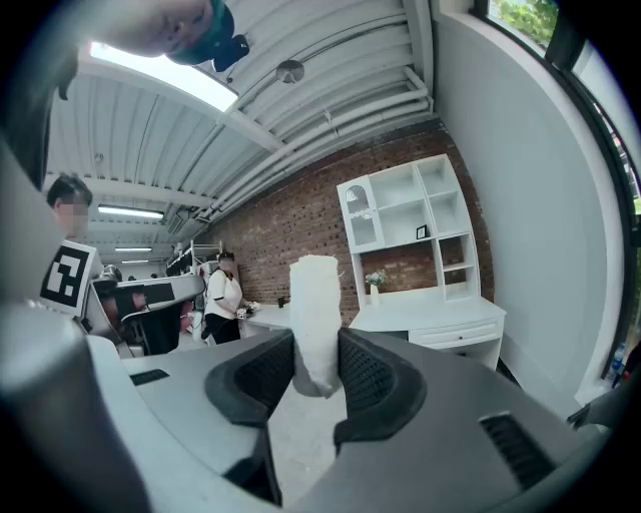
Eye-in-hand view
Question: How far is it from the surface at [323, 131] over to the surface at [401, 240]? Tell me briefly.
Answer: Roughly 1.32 metres.

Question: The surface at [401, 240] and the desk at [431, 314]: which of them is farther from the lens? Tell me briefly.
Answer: The surface at [401, 240], I'd say.

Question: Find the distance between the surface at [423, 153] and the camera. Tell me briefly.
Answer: Around 1.20 metres.

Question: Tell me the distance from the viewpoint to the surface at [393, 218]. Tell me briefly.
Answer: Roughly 1.32 metres from the viewpoint.

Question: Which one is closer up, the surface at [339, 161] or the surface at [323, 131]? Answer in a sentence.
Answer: The closer one is the surface at [323, 131].

